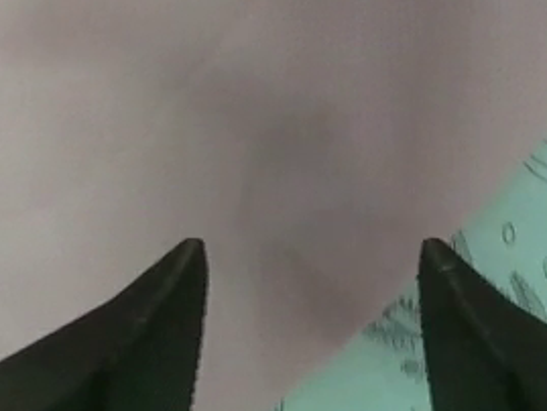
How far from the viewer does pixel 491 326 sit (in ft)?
0.330

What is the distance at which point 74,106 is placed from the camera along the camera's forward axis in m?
0.169

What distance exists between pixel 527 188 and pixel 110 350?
0.338 ft

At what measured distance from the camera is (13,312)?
19.0 centimetres

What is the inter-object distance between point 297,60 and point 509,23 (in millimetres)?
43

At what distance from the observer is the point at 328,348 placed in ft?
0.602

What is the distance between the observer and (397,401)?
18.6 cm

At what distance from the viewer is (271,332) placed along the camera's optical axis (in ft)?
0.603

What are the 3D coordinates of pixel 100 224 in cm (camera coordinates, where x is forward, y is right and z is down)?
(17.9, -3.8, 0.4)

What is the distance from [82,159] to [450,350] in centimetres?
9.3

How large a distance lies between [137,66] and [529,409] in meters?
0.115

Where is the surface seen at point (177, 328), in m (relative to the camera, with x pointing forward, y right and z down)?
(0.123, -0.014, 0.018)

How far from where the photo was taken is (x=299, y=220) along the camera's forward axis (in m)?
0.174

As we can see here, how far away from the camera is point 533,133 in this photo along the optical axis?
0.529 feet

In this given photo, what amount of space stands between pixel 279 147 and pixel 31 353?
84 mm

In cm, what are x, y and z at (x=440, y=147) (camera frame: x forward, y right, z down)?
(16.5, 3.5, -1.2)

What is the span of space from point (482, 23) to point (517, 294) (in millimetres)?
60

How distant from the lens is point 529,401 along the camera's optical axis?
77 millimetres
